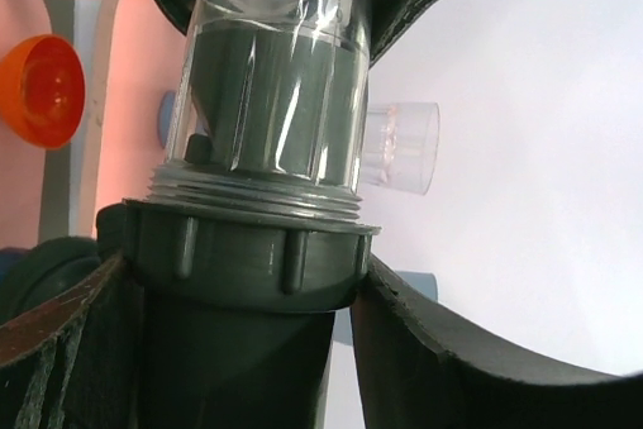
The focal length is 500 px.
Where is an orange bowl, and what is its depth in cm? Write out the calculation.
Position in the image: (37, 82)
Edge pixels: (7, 54), (79, 125)
Apparent size = sqrt((79 - 7)^2 + (125 - 54)^2) = 101 px
Real size ≈ 10.0 cm
Distance = focal length * real size / apparent size = 500 * 10.0 / 101 = 49.5 cm
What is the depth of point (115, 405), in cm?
10.8
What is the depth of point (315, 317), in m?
0.115
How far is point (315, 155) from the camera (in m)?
0.118
